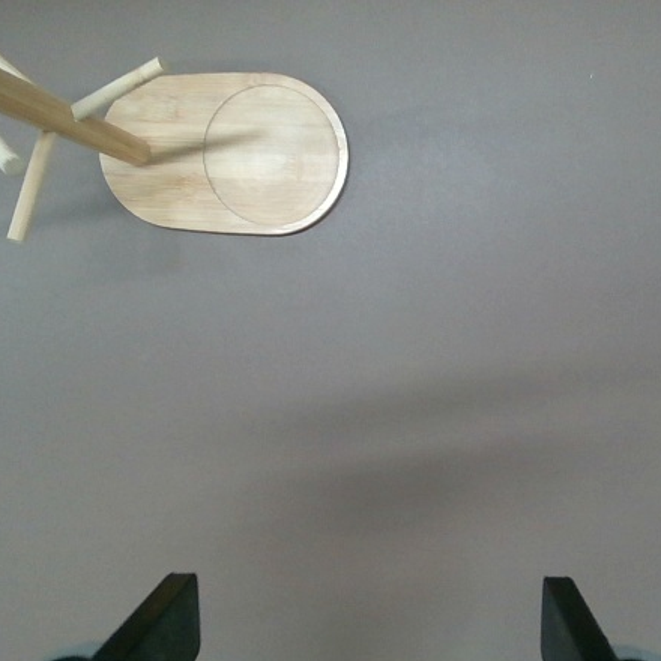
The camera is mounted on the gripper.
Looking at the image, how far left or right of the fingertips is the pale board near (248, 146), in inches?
5.2 inches to the left, approximately.
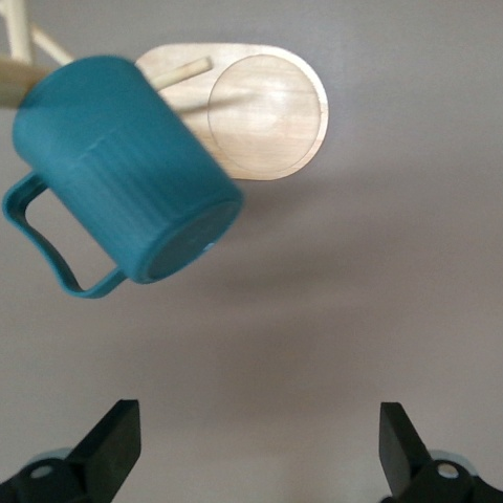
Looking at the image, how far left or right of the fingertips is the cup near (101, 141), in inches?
3.0 inches to the left, approximately.
